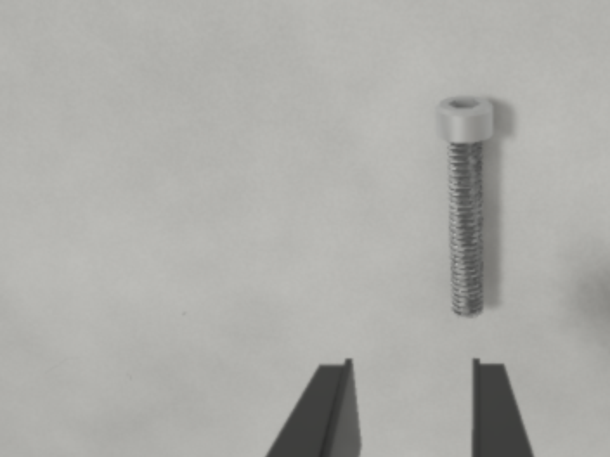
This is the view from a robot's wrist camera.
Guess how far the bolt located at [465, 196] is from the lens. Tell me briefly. 16.9 centimetres, roughly.
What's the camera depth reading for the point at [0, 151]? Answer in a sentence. It's about 19.8 centimetres away.
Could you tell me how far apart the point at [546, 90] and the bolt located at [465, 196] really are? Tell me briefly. Roughly 2.9 centimetres in a straight line.
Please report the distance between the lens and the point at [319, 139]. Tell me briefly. About 18.0 centimetres from the camera.
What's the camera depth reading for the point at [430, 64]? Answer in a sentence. That's 16.7 centimetres.
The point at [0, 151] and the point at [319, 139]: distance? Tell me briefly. 7.3 centimetres or so.
